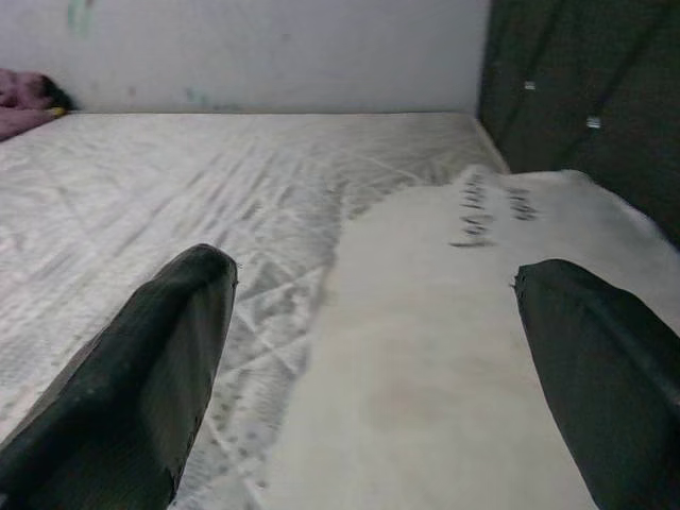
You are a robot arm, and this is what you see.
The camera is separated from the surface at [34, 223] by 73.4 centimeters.
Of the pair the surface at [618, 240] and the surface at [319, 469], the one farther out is the surface at [618, 240].
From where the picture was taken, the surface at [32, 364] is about 46.1 centimeters away.
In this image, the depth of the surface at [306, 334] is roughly 49.5 centimeters.
